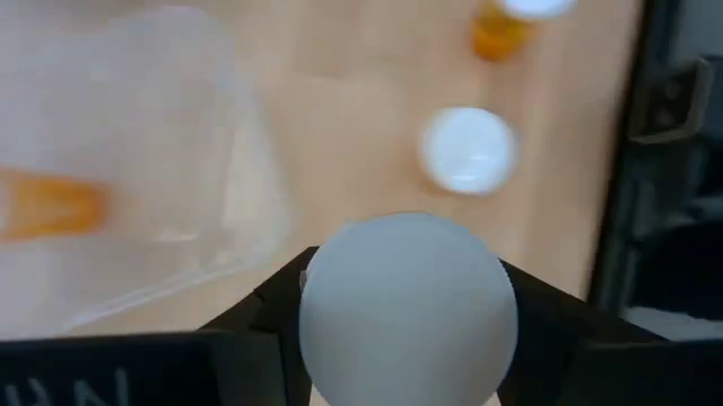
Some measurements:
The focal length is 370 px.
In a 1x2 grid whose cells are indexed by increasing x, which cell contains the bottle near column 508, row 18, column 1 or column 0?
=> column 1
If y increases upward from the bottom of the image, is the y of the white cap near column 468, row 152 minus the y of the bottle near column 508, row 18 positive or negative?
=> negative
